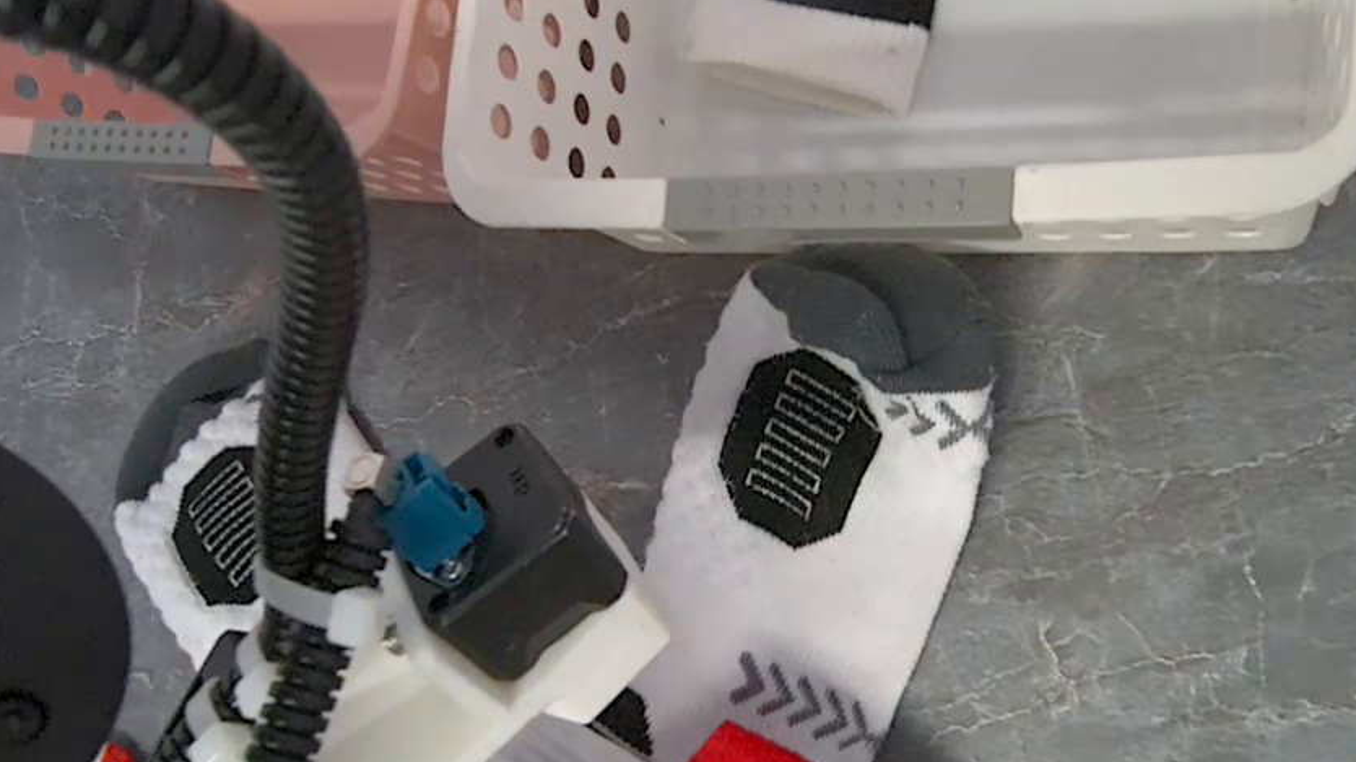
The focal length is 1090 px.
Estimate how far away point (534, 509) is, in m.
0.192
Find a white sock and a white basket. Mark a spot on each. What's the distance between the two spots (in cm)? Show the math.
White sock: at (826, 457), depth ≈ 30.5 cm
White basket: at (1151, 91), depth ≈ 28.7 cm
Gap across the image ≈ 12.3 cm
Depth gap = 30.5 - 28.7 = 1.8 cm
Total distance = sqrt(gap across the image^2 + depth gap^2) = sqrt(12.3^2 + 1.8^2) = 12.4 cm
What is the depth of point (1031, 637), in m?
0.288
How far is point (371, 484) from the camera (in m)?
0.178
